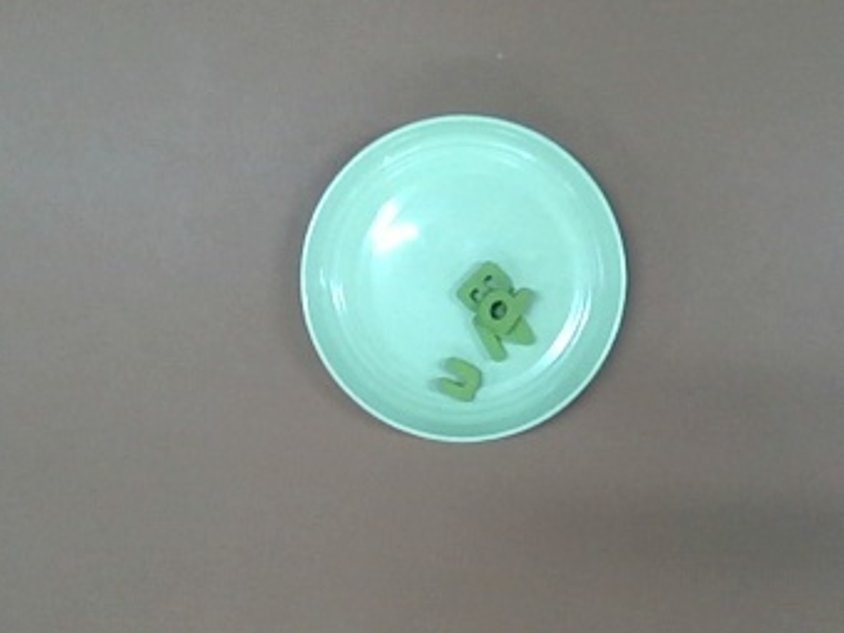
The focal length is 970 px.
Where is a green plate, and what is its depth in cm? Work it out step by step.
Pixel: (445, 197)
Edge pixels: (301, 279), (624, 279)
Apparent span = 624 - 301 = 323 px
Physical span ~ 19.9 cm
Depth = focal length * physical span / apparent span = 970 * 19.9 / 323 = 59.8 cm
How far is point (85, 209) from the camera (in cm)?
61.6
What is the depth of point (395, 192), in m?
0.604
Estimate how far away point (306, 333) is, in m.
0.624
